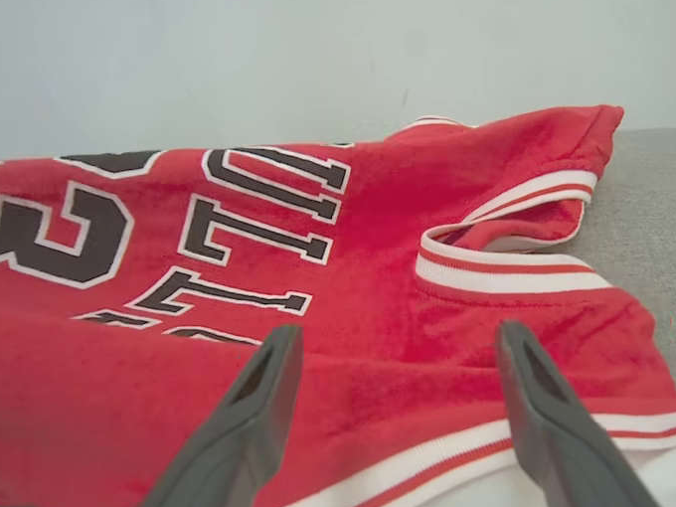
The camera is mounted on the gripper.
Between point (573, 197) and point (206, 57), the lens is nearest to point (573, 197).
In camera coordinates, point (643, 179) has a depth of twenty-eight centimetres.
From the viewpoint of this photo, point (199, 44) is sixty-two centimetres away.
How much farther point (266, 272) is than point (226, 473) from the camera: sixteen centimetres.
A string stretched from point (226, 473) to point (206, 57) would measure sixty-two centimetres.
Seen from the camera, point (427, 251) lies at a depth of twenty-one centimetres.
